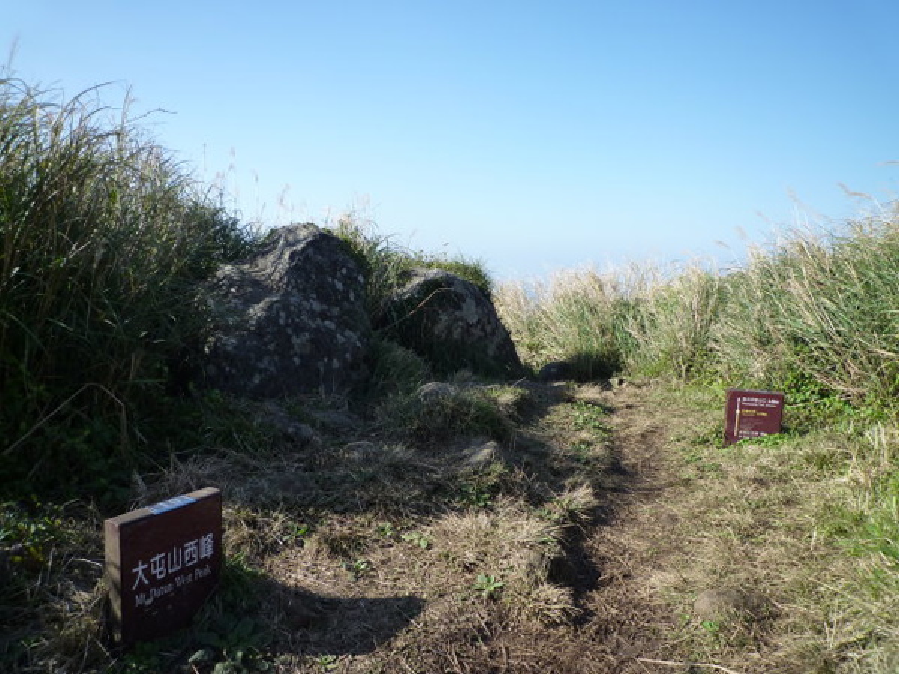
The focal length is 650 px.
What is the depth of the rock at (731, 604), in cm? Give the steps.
Opposite edges: (693, 606), (769, 602)
True size: about 33.0 cm
Size in the image = sqrt((769 - 693)^2 + (606 - 602)^2) = 76 px
Distance from the camera = focal length * true size / size in the image = 650 * 33.0 / 76 = 282.2 cm
